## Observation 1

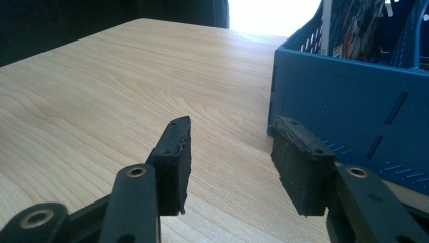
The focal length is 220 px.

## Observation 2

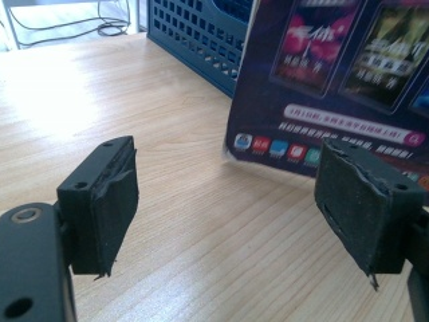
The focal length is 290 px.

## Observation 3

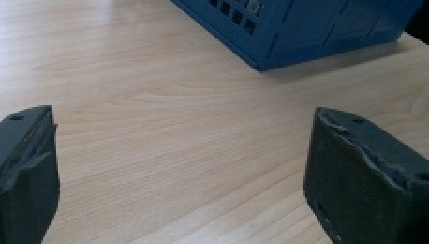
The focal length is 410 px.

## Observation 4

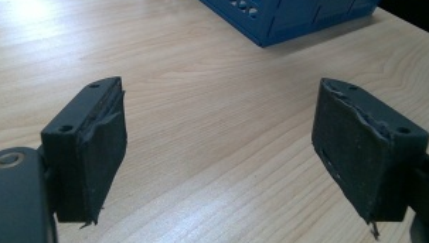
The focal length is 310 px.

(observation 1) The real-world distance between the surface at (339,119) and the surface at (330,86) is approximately 2.9 cm.
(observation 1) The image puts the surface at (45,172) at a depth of 20.4 cm.
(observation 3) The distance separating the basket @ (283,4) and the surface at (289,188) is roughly 15.5 cm.
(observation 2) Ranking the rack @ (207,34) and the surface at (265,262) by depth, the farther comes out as the rack @ (207,34).
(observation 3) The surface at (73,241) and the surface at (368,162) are 15.6 cm apart.
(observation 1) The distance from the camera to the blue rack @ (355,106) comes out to 15.3 cm.
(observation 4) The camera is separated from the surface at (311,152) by 25.4 cm.
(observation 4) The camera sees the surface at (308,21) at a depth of 37.3 cm.
